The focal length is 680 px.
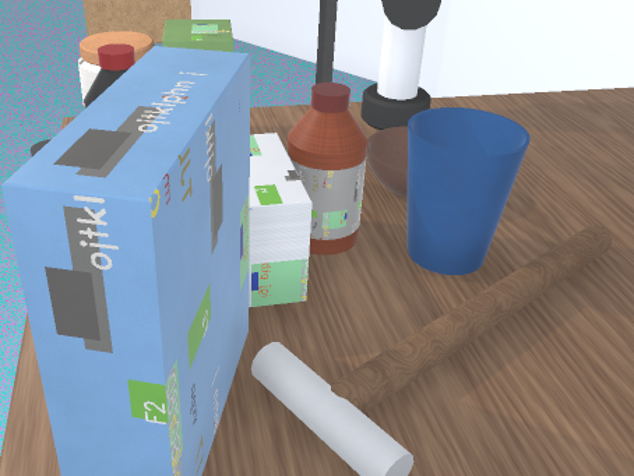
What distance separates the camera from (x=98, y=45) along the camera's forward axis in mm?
667

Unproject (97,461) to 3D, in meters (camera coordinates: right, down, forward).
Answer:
(-0.102, 0.103, 0.314)

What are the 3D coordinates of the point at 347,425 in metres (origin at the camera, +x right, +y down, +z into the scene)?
(0.016, 0.103, 0.384)

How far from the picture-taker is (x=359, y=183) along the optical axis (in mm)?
546

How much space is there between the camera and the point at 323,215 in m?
0.55

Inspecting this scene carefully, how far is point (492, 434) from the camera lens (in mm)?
419

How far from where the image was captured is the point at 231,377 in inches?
17.05

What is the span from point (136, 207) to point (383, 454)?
20.7 cm

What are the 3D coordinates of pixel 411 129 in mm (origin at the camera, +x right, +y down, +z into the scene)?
(70, -82, 515)

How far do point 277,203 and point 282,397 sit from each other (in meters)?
0.13

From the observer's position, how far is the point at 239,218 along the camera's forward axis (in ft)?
1.31

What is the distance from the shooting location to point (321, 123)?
51.8 cm

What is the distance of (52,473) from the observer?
372mm

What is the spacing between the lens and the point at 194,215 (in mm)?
295
